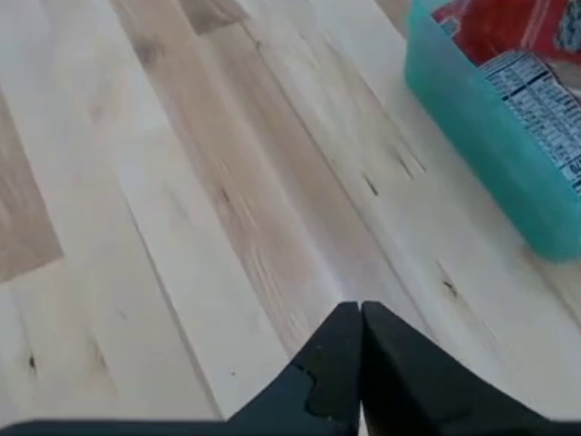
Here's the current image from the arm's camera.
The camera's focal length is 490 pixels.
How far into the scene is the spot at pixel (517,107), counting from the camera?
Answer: roughly 27.0 cm
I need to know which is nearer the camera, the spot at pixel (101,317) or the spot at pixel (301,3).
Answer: the spot at pixel (101,317)
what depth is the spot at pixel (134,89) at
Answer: roughly 34.6 cm
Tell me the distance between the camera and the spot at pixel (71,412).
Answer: roughly 26.0 cm
